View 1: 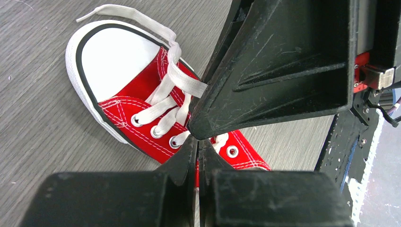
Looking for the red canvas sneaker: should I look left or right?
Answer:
left
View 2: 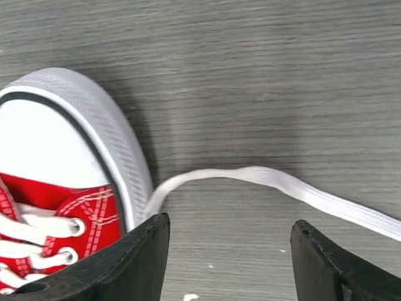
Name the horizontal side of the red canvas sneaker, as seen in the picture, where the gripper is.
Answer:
right
